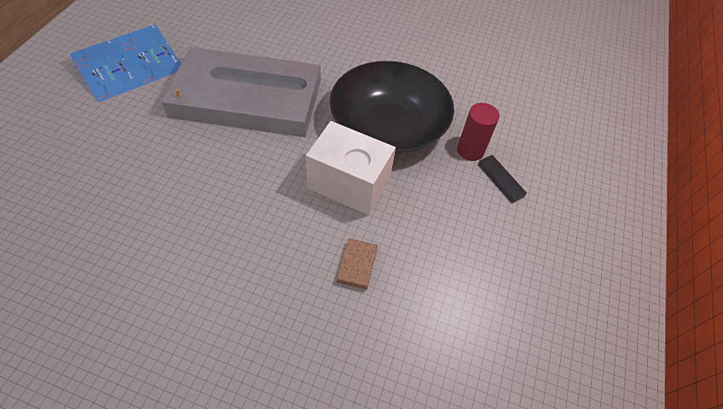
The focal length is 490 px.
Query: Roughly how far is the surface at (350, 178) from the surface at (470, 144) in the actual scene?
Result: 20 centimetres
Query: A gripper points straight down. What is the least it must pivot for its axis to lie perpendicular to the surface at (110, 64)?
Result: 14 deg
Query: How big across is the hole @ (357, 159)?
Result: 3 centimetres
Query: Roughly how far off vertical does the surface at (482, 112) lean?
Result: 90 deg
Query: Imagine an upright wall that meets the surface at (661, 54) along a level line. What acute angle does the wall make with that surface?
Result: 90 deg
